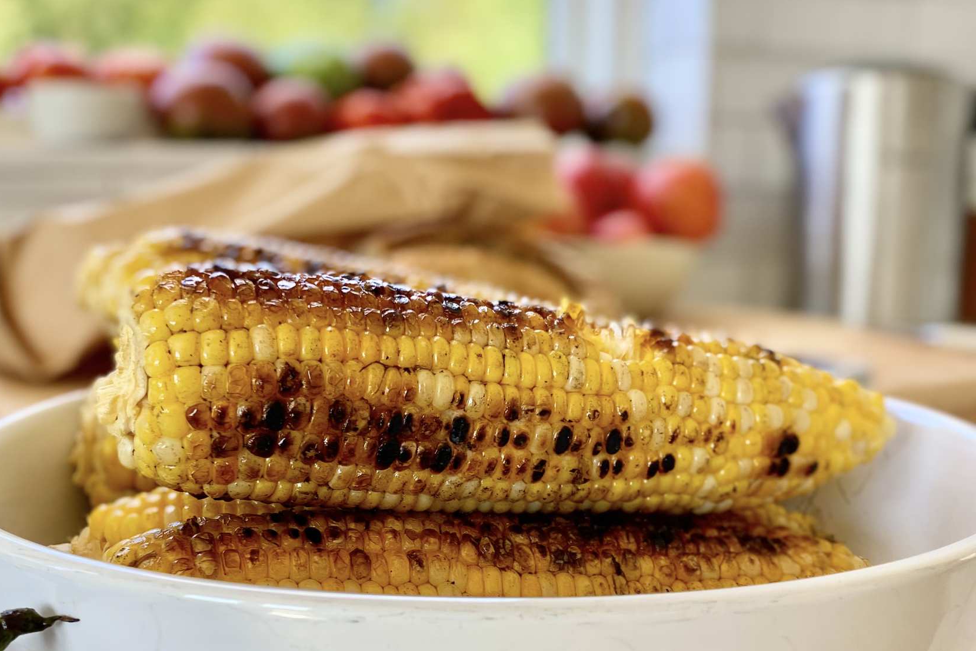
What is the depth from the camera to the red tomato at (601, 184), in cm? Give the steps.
Edge pixels: (585, 142), (585, 228)
Actual size across the line of sight ≈ 8.9 cm
Size in the image = 228 − 142 = 86 px
Focal length ≈ 1270 px
Distance from the camera = focal length × actual size / size in the image = 1270 × 8.9 / 86 = 131.4 cm
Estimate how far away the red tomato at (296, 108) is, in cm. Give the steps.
Edge pixels: (252, 108), (331, 108)
Actual size across the line of sight ≈ 8.1 cm
Size in the image = 331 − 252 = 79 px
Distance from the camera = focal length × actual size / size in the image = 1270 × 8.1 / 79 = 130.2 cm
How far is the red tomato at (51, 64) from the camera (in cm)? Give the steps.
Edge pixels: (9, 71), (90, 63)
Actual size across the line of sight ≈ 9.0 cm
Size in the image = √((90 − 9)² + (71 − 63)²) = 81 px
Distance from the camera = focal length × actual size / size in the image = 1270 × 9.0 / 81 = 141.1 cm
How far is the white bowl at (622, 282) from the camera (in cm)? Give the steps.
Edge pixels: (546, 243), (699, 258)
Actual size across the line of sight ≈ 13.6 cm
Size in the image = √((699 − 546)² + (258 − 243)²) = 154 px
Distance from the camera = focal length × actual size / size in the image = 1270 × 13.6 / 154 = 112.2 cm
